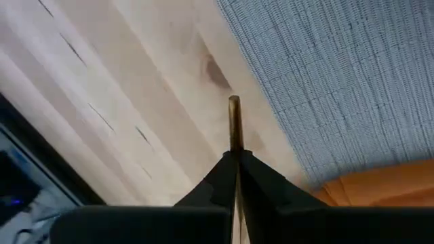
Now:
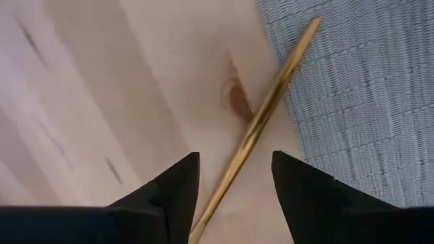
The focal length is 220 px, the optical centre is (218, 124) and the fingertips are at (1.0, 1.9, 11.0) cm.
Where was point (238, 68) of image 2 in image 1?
[209, 47]
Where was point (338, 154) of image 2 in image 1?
[302, 106]
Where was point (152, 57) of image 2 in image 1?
[149, 50]
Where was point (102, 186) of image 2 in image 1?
[137, 147]
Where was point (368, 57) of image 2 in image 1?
[310, 21]
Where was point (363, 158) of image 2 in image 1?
[324, 108]
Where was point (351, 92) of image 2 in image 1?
[302, 53]
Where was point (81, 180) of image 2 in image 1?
[123, 144]
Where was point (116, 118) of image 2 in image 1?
[136, 97]
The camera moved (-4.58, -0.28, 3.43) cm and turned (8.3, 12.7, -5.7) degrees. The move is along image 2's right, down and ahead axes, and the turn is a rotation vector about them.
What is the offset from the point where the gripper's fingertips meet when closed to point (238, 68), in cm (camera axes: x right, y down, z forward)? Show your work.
Same point in image 1: (209, 47)
Lens distortion: small
Corrected for the turn = (209, 47) rotated by (-8.3, -12.7, 5.7) degrees = (166, 77)
Parallax in x = 166 − 238 = -72 px
Pixels from centre = 166 − 218 = -52 px
Depth = (focal length × move right − pixels from centre × move ahead) ÷ parallax = (220 × (-4.58) − (-52) × 3.43) ÷ (-72) = (-1007.6 − (-178.36)) ÷ (-72) = -829.24 ÷ (-72) = 11.5 cm
Right of the camera = (x − centre x) × depth ÷ focal length = (238 − 218) × 11.5 ÷ 220 = 1.0 cm
Down from the camera = (y − centre y) × depth ÷ focal length = (68 − 124) × 11.5 ÷ 220 = -2.9 cm
Offset = (right, down, depth) − fingertips = (1.0, -2.9, 11.5) − (1.0, 1.9, 11.0) = (0.0, -4.8, 0.5) cm
Between the fingers? no
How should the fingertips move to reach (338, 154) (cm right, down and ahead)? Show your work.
Same point in image 1: (302, 106)
Lens distortion: small
Corrected for the turn = (302, 106) rotated by (-8.3, -12.7, 5.7) degrees = (249, 144)
Parallax in x = 249 − 338 = -89 px
Pixels from centre = 249 − 218 = 31 px
Depth = (focal length × move right − pixels from centre × move ahead) ÷ parallax = (220 × (-4.58) − 31 × 3.43) ÷ (-89) = (-1007.6 − 106.33) ÷ (-89) = -1113.93 ÷ (-89) = 12.5 cm
Right of the camera = (x − centre x) × depth ÷ focal length = (338 − 218) × 12.5 ÷ 220 = 6.8 cm
Down from the camera = (y − centre y) × depth ÷ focal length = (154 − 124) × 12.5 ÷ 220 = 1.7 cm
Offset = (right, down, depth) − fingertips = (6.8, 1.7, 12.5) − (1.0, 1.9, 11.0) = (5.8, -0.2, 1.5) cm
Between the fingers? no
